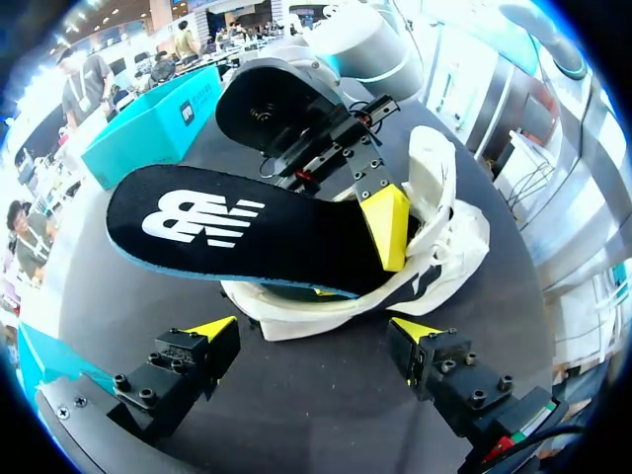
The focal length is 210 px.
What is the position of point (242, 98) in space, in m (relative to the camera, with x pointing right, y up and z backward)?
(-0.045, 0.090, -0.103)

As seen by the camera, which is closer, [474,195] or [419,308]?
[419,308]

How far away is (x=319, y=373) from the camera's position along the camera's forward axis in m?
0.170

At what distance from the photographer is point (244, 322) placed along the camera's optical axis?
0.196m

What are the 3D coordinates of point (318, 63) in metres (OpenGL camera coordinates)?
(0.004, 0.180, -0.154)

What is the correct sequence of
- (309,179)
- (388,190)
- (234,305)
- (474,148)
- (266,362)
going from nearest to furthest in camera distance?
(388,190)
(309,179)
(266,362)
(234,305)
(474,148)

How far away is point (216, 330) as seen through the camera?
0.275 feet

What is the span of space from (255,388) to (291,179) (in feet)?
0.639

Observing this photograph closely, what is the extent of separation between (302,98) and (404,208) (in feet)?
0.315

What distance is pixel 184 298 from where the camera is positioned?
0.207 metres

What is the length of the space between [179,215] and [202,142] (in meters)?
0.413

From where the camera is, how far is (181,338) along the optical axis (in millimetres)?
65

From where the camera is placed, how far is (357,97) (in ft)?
1.592

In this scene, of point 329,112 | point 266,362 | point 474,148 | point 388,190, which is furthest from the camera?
point 474,148

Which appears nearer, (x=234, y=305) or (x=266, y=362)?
(x=266, y=362)

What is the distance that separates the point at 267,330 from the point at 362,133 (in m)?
0.177

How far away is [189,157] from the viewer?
35.0 centimetres

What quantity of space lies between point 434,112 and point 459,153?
2.684 metres

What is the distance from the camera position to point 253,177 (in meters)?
0.305

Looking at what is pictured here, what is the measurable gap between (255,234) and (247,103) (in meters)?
0.088

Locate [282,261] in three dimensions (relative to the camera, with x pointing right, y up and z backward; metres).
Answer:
(-0.014, -0.009, -0.094)

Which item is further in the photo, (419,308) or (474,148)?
(474,148)

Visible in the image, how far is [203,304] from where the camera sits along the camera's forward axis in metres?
0.204
